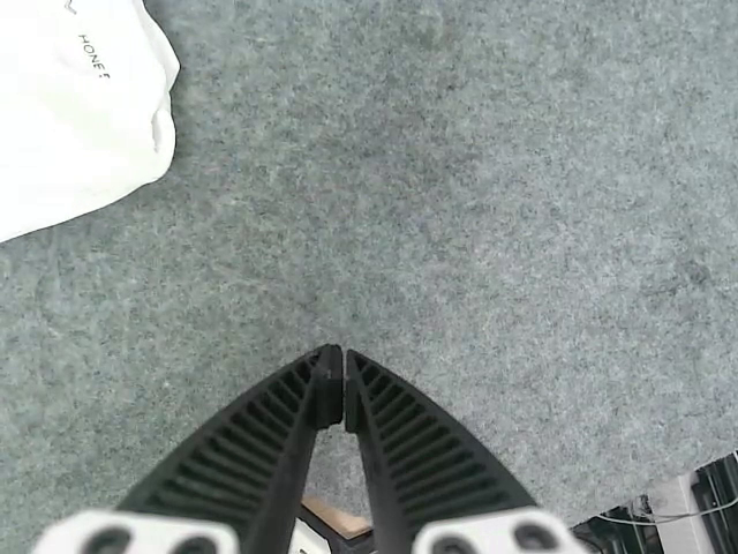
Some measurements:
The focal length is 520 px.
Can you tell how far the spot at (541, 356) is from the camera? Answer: 270 millimetres
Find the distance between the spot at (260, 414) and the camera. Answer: 107 millimetres
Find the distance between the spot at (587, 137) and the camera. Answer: 277 millimetres
